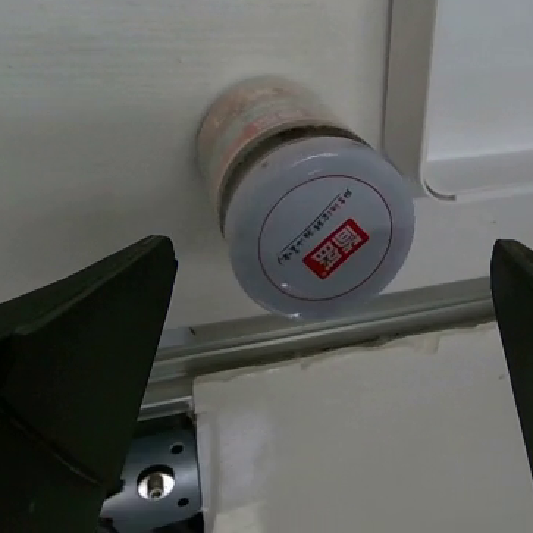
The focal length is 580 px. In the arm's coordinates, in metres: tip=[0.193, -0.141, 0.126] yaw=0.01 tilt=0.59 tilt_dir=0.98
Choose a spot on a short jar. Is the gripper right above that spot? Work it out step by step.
Short jar: at (314, 220)
Spot straight below the gripper: (298, 206)
Error right in the picture ≈ 0.005 m
Error up in the picture ≈ -0.006 m
Picture right, in the arm's axes = (cos(yaw), sin(yaw)) = (cos(0.01), sin(0.01)) = (1.000, 0.010)
Picture up, in the arm's axes = (-sin(yaw), cos(yaw)) = (-0.010, 1.000)
Move = error right * picture right + error up * picture up = 0.005 * (1.000, 0.010) + (-0.006) * (-0.010, 1.000) = (0.005, -0.006) m
Goal = tip + move = (0.193, -0.141) + (0.005, -0.006) = (0.198, -0.147) m
Distance to move = sqrt(0.005^2 + (-0.006)^2) = 0.008 m
Lined up (within 0.02 m)? 0.008 < 0.02, so yes
